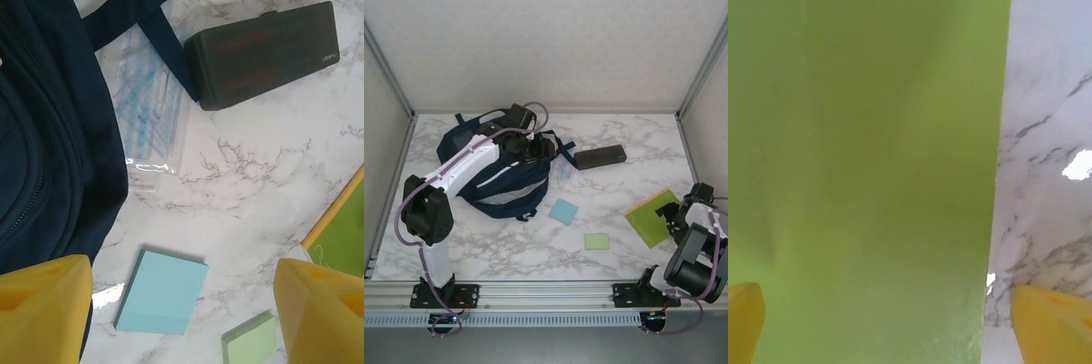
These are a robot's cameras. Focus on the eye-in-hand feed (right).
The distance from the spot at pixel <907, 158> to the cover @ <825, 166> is 27 mm.
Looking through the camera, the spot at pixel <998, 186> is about 89 mm away.
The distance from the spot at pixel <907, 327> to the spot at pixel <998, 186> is 60 mm.
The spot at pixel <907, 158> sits 90 mm from the camera.
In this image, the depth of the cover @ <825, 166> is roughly 94 mm.
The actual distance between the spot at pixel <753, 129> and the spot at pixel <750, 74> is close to 17 mm.
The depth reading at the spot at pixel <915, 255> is 99 mm.
